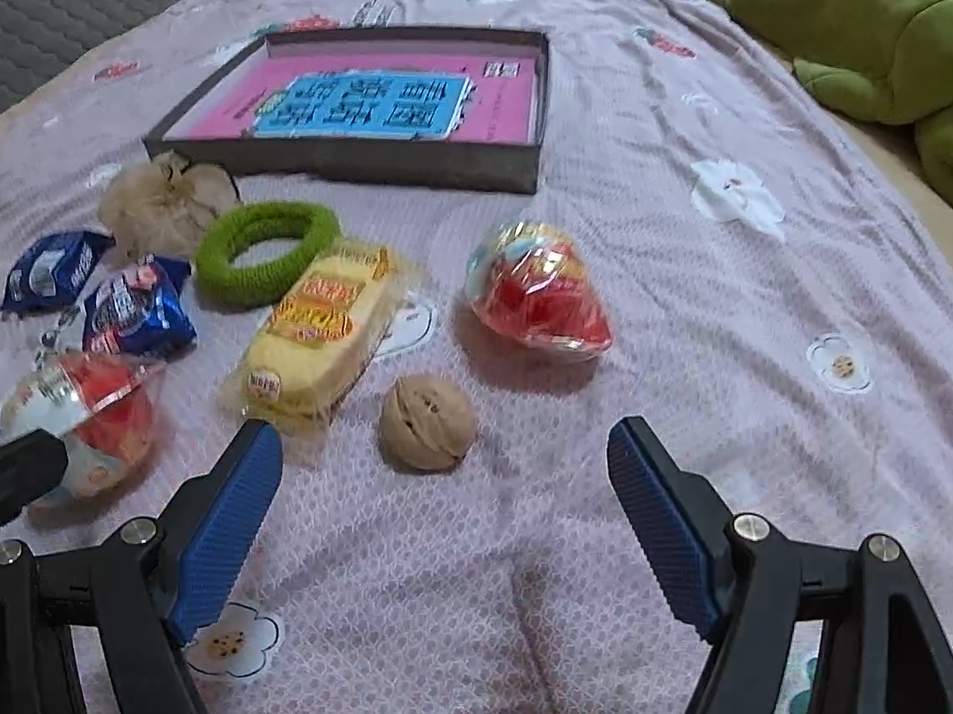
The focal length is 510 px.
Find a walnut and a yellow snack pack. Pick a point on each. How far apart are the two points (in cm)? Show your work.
Walnut: pixel (426, 424), depth ≈ 16.6 cm
Yellow snack pack: pixel (320, 341), depth ≈ 18.2 cm
Offset across the image ≈ 4.7 cm
Depth offset = 18.2 - 16.6 = 1.6 cm
Distance = sqrt(offset across the image^2 + depth offset^2) = sqrt(4.7^2 + 1.6^2) = 5.0 cm
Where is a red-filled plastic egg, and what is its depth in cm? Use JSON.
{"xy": [539, 299], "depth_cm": 18.4}
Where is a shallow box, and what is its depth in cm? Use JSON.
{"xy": [370, 170], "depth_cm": 31.7}
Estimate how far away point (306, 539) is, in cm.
14.9
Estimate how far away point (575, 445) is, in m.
0.176
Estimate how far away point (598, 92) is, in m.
0.408
